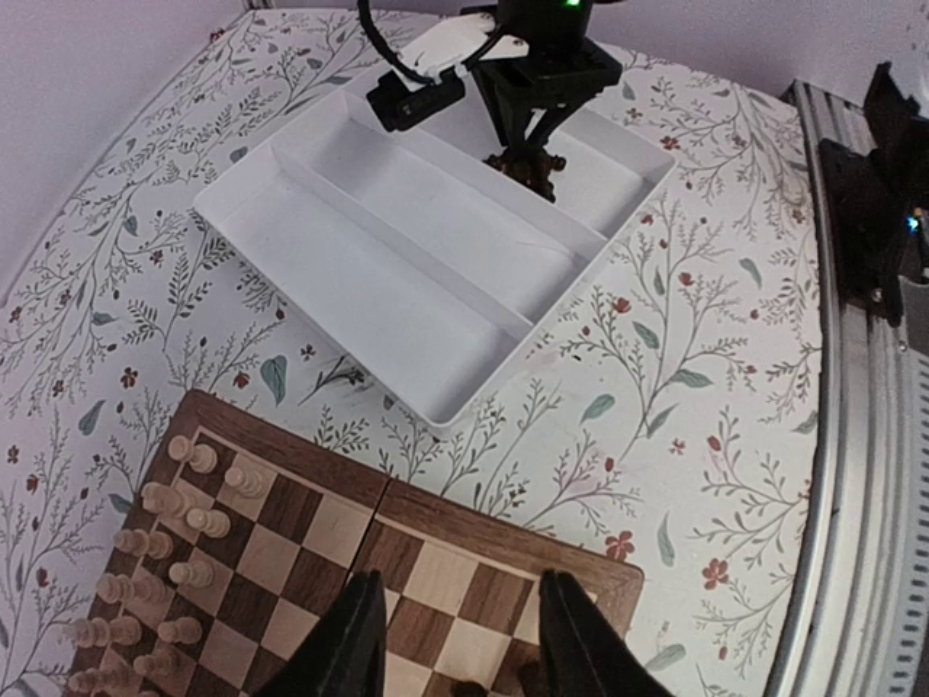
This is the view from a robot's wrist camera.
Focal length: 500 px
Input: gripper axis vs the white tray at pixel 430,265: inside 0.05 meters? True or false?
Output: True
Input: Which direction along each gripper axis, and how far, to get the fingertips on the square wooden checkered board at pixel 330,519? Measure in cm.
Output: 6.9 centimeters left, 10.0 centimeters down, 11.6 centimeters forward
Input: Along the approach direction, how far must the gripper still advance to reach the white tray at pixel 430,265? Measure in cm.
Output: 24.6 centimeters
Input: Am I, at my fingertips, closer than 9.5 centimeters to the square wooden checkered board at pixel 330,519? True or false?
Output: False
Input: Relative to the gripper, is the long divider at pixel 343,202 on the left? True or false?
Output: True
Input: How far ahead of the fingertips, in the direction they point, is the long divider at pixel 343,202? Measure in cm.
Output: 29.0 centimeters
